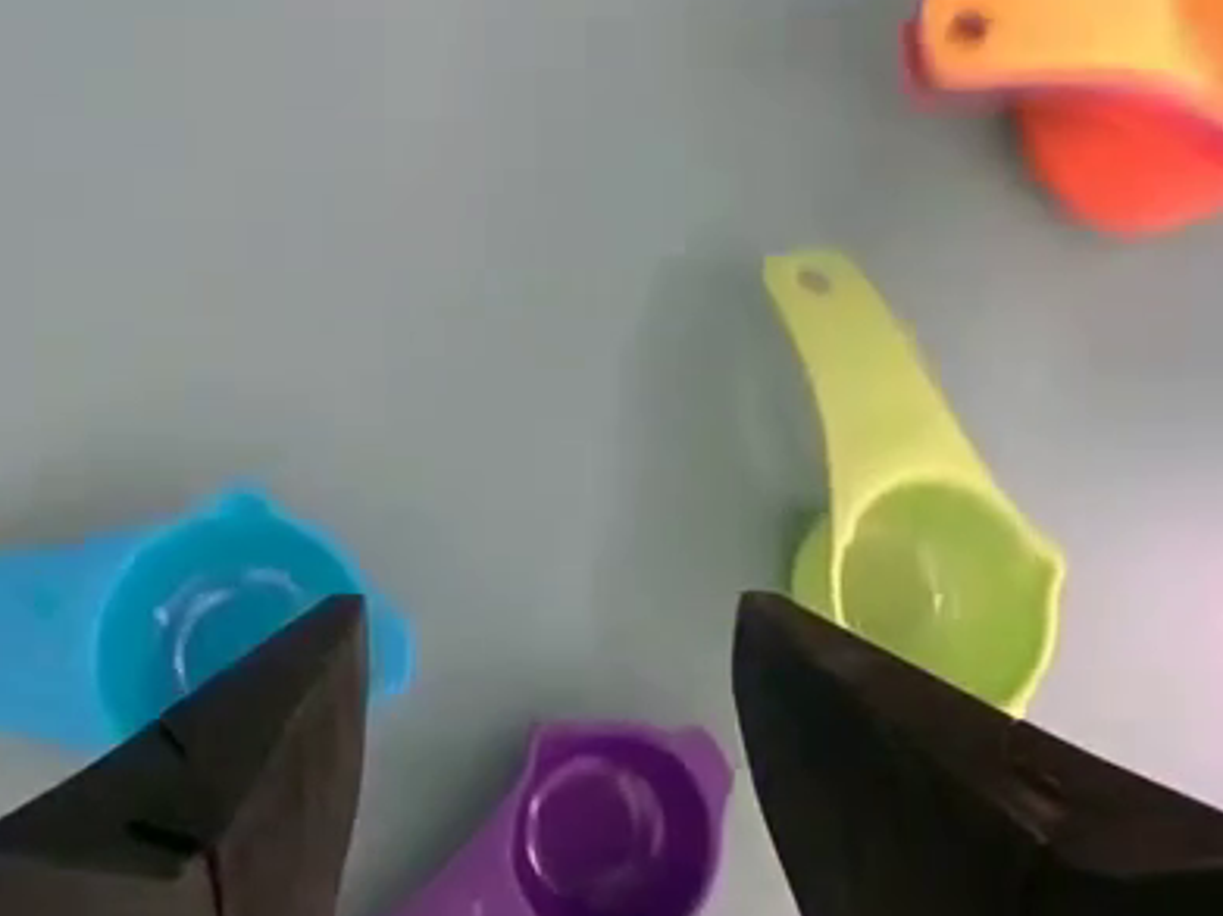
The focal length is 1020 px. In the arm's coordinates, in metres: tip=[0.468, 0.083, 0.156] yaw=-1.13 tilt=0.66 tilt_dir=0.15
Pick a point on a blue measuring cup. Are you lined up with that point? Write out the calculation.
Blue measuring cup: pixel (42, 642)
Spot straight below the gripper: (393, 721)
Error right in the picture ≈ -0.077 m
Error up in the picture ≈ 0.013 m
Picture right, in the arm's axes = (cos(yaw), sin(yaw)) = (cos(-1.13), sin(-1.13)) = (0.427, -0.904)
Picture up, in the arm's axes = (-sin(yaw), cos(yaw)) = (0.904, 0.427)
Move = error right * picture right + error up * picture up = -0.077 * (0.427, -0.904) + 0.013 * (0.904, 0.427) = (-0.021, 0.075) m
Goal = tip + move = (0.468, 0.083) + (-0.021, 0.075) = (0.447, 0.158) m
Length of the move = sqrt((-0.021)^2 + 0.075^2) = 0.078 m
Lined up (within 0.02 m)? 0.078 >= 0.02, so no
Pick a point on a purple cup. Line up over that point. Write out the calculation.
Purple cup: pixel (570, 889)
Spot straight below the gripper: (393, 721)
Error right in the picture ≈ 0.043 m
Error up in the picture ≈ -0.039 m
Picture right, in the arm's axes = (cos(yaw), sin(yaw)) = (cos(-1.13), sin(-1.13)) = (0.427, -0.904)
Picture up, in the arm's axes = (-sin(yaw), cos(yaw)) = (0.904, 0.427)
Move = error right * picture right + error up * picture up = 0.043 * (0.427, -0.904) + (-0.039) * (0.904, 0.427) = (-0.017, -0.056) m
Goal = tip + move = (0.468, 0.083) + (-0.017, -0.056) = (0.451, 0.027) m
Length of the move = sqrt((-0.017)^2 + (-0.056)^2) = 0.059 m
Lined up already (within 0.02 m)? 0.059 >= 0.02, so no
